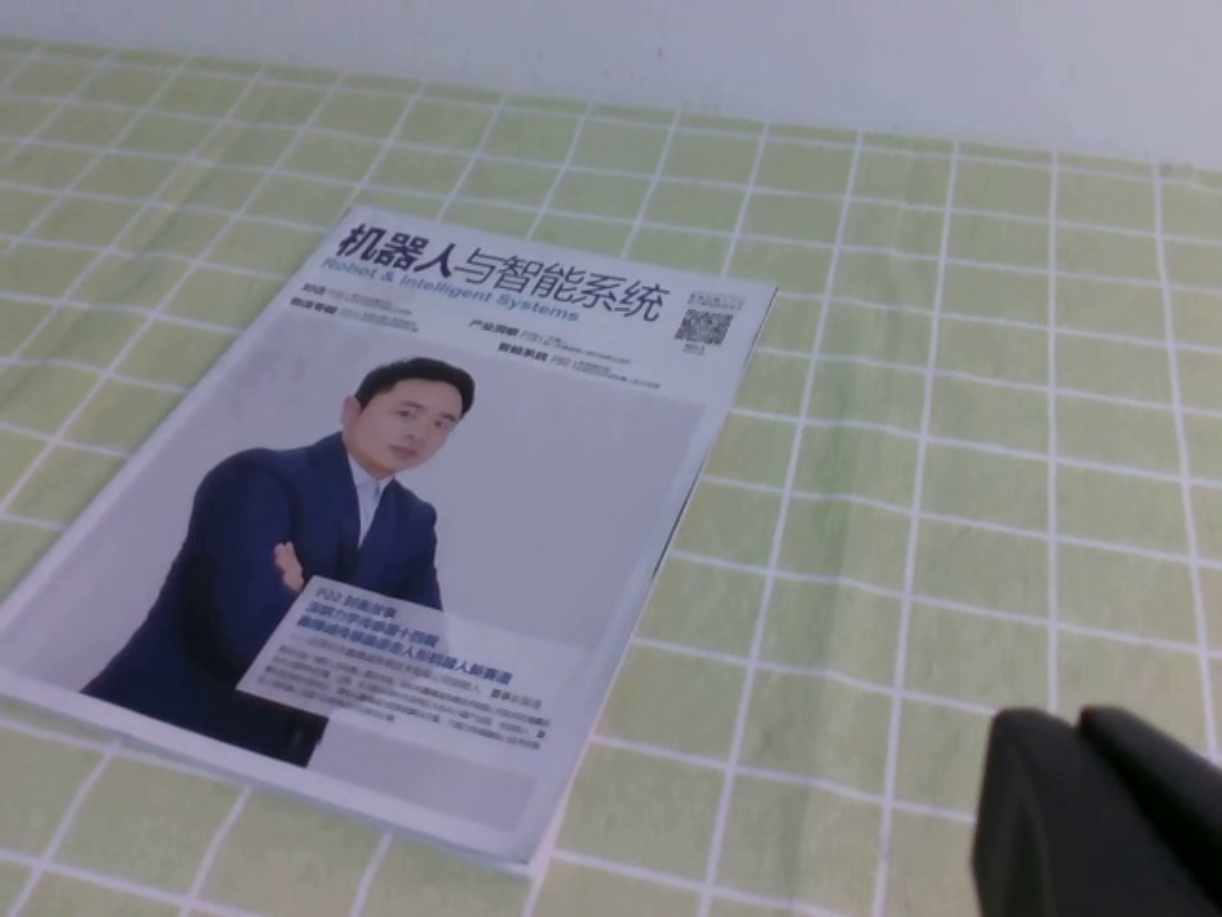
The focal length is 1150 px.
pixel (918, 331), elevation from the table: 0.0 centimeters.
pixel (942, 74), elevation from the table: 3.6 centimeters.
